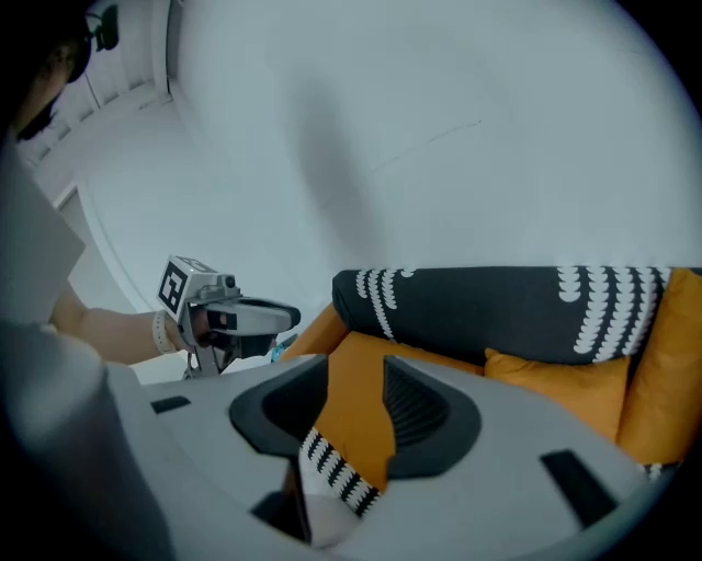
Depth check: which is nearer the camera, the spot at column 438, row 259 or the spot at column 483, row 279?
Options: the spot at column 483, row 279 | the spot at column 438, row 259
the spot at column 483, row 279
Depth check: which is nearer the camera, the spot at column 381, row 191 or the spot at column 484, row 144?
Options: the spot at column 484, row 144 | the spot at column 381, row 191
the spot at column 484, row 144
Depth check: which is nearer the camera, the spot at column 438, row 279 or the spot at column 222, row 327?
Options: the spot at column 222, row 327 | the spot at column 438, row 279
the spot at column 222, row 327
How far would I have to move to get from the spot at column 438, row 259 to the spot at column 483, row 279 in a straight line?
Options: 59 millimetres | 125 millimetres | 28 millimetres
125 millimetres
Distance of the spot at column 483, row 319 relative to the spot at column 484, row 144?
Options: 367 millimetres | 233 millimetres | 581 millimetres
367 millimetres
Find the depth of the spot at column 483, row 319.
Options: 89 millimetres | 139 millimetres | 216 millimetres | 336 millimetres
336 millimetres
